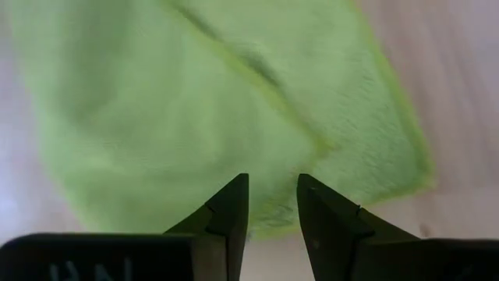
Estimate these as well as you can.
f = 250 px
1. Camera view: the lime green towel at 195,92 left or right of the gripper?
The lime green towel at 195,92? left.
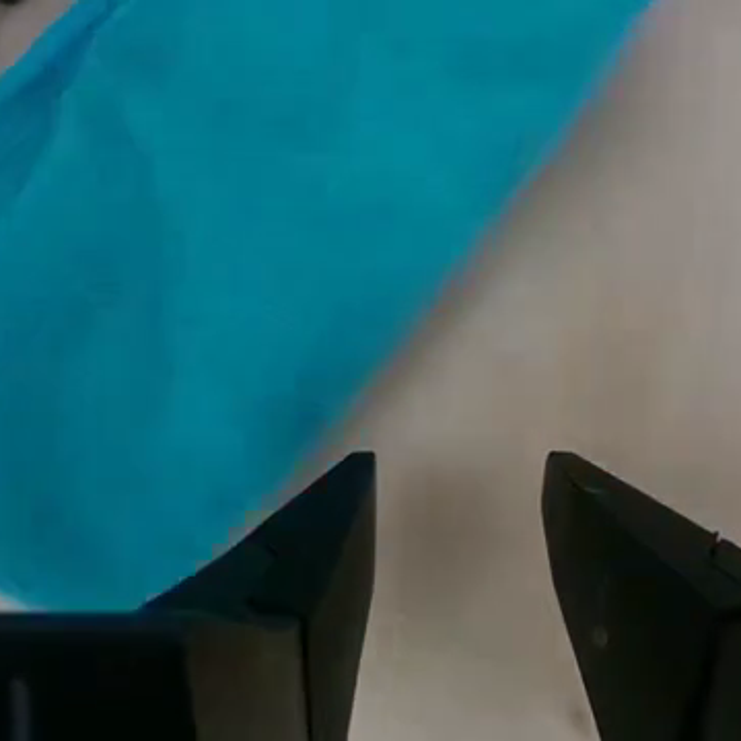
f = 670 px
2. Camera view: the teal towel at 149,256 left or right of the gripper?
The teal towel at 149,256? left.
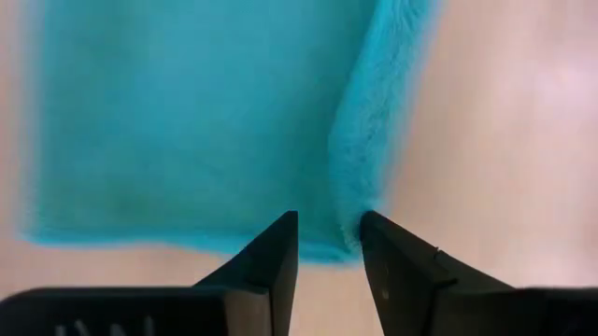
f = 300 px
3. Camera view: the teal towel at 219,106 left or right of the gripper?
The teal towel at 219,106? left.
